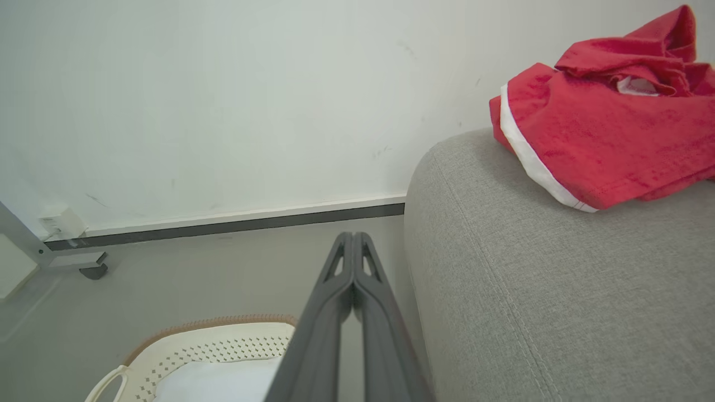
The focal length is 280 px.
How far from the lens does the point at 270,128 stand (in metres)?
0.643

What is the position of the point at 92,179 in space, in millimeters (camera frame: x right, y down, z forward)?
(-723, -119, 721)

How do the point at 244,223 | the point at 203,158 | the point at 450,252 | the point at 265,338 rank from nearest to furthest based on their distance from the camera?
the point at 450,252 → the point at 265,338 → the point at 203,158 → the point at 244,223

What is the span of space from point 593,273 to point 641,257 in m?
0.035

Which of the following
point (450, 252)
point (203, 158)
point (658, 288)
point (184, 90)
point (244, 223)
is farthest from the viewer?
point (244, 223)

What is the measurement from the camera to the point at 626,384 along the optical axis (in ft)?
0.473

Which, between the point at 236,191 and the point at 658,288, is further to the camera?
the point at 236,191

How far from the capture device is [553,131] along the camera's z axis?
0.237m

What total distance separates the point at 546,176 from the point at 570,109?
62 mm

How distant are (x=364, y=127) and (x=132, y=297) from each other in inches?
29.00

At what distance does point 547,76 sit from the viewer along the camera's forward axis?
0.268 m

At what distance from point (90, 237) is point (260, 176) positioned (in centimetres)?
60.7

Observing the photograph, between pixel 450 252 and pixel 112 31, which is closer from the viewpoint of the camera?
pixel 450 252

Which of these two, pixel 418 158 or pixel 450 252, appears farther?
pixel 418 158

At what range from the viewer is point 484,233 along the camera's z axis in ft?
0.872

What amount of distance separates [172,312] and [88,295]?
0.302m

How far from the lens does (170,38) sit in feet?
1.717

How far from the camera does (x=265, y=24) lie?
513 millimetres

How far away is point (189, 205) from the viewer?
0.782 meters

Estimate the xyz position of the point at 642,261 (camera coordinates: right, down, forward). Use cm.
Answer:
(20.3, 2.8, 18.3)

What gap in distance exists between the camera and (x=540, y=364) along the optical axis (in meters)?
0.177

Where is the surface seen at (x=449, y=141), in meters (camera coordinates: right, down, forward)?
(0.144, -0.125, 0.419)

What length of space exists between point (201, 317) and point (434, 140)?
27.26 inches
